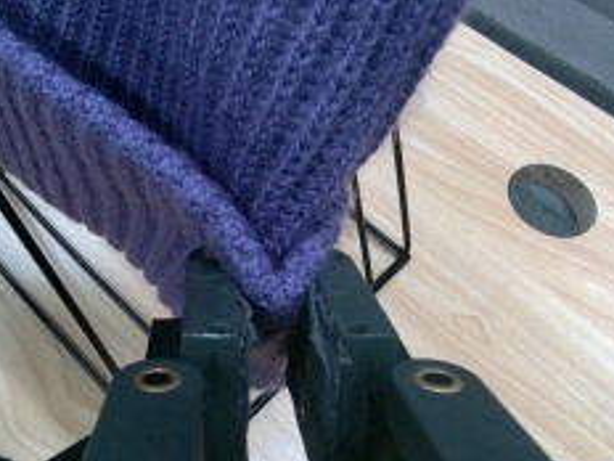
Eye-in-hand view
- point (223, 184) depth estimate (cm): 8
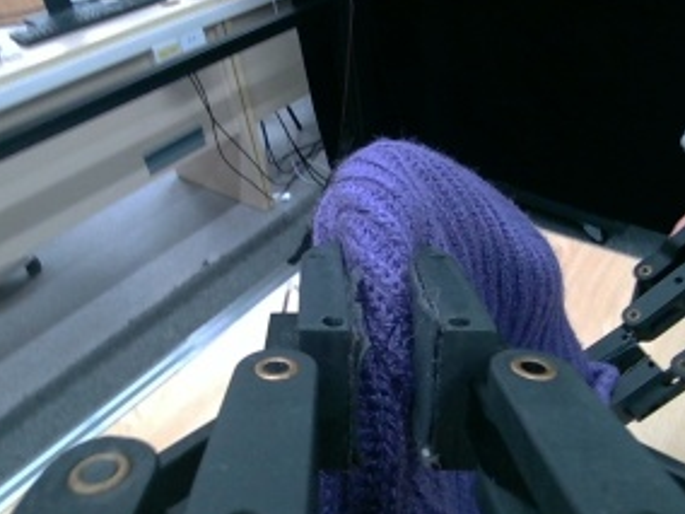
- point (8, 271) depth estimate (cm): 165
